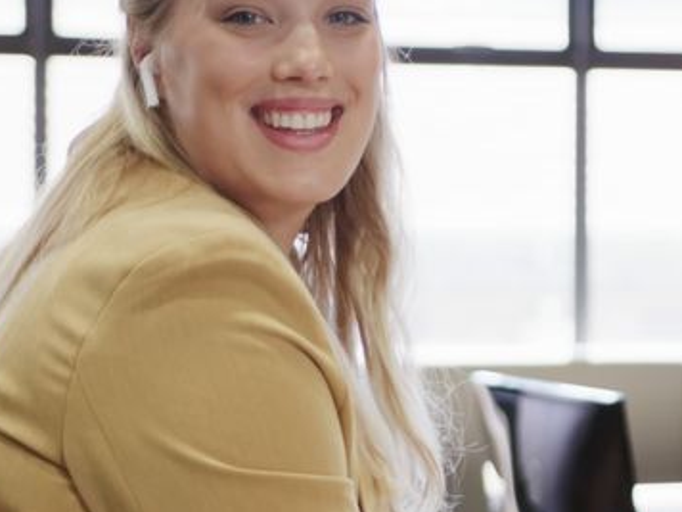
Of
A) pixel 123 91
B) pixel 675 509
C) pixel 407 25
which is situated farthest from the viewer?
pixel 407 25

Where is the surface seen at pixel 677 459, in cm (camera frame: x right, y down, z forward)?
(103, 62, 628)

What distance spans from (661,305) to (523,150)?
70 centimetres

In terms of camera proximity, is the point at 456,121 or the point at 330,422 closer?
the point at 330,422

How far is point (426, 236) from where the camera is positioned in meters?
6.67

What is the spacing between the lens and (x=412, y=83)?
6603 mm

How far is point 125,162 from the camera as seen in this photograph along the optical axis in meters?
1.56

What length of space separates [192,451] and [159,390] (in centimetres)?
5

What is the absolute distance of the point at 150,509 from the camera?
4.37 ft

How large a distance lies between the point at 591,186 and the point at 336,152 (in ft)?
17.1

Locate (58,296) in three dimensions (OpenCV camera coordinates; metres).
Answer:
(-0.18, 0.03, 1.40)

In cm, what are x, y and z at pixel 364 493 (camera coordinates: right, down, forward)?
(2, 17, 151)

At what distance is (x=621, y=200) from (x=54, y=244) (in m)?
5.42

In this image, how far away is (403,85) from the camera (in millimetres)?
6551

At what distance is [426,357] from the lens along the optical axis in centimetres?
640

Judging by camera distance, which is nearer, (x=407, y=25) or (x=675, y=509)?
(x=675, y=509)

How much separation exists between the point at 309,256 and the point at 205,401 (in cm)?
50

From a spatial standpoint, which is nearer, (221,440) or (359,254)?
(221,440)

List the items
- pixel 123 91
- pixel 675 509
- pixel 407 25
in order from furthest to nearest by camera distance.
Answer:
1. pixel 407 25
2. pixel 675 509
3. pixel 123 91

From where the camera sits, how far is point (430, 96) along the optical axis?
664 cm

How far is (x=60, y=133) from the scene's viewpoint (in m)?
6.39

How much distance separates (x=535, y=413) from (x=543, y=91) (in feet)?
12.9

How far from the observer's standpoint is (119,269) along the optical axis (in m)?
1.38
